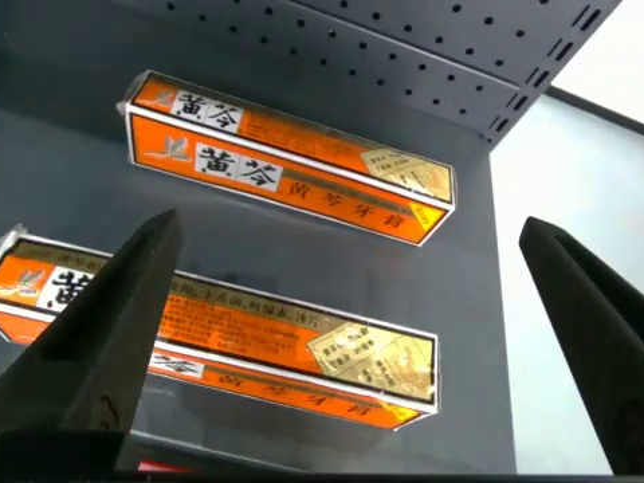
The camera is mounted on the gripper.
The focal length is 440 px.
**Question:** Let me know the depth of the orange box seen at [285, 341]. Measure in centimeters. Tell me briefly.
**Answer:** Somewhere near 18.7 cm.

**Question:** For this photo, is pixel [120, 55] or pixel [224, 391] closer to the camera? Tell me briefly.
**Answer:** pixel [224, 391]

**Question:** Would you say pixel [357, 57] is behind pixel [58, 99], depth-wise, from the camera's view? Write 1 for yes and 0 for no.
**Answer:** 1

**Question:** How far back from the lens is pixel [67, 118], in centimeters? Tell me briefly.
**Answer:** It's about 25.8 cm away.

